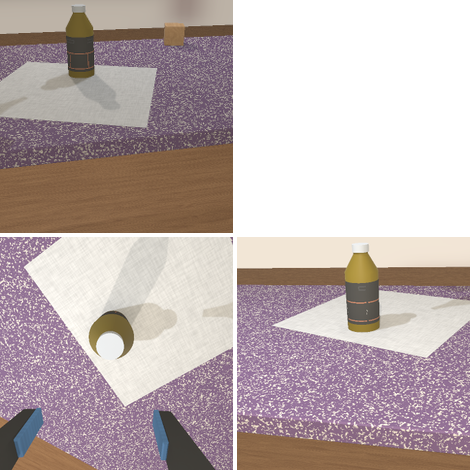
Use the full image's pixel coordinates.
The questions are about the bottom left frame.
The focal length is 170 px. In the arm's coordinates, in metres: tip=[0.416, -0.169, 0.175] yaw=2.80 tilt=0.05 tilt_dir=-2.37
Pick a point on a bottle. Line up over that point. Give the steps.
Bottle: at (111, 339)
Spot straight below the gripper: (108, 349)
Error right in the picture ~ 0.003 m
Error up in the picture ~ 0.010 m
Picture right, in the arm's axes = (cos(yaw), sin(yaw)) = (cos(2.80), sin(2.80)) = (-0.942, 0.335)
Picture up, in the arm's axes = (-sin(yaw), cos(yaw)) = (-0.335, -0.942)
Move = error right * picture right + error up * picture up = 0.003 * (-0.942, 0.335) + 0.010 * (-0.335, -0.942) = (-0.006, -0.008) m
Goal = tip + move = (0.416, -0.169) + (-0.006, -0.008) = (0.410, -0.177) m
Distance to move = sqrt((-0.006)**2 + (-0.008)**2) = 0.010 m
Lined up already (within 0.02 m)? 0.010 < 0.02, so yes
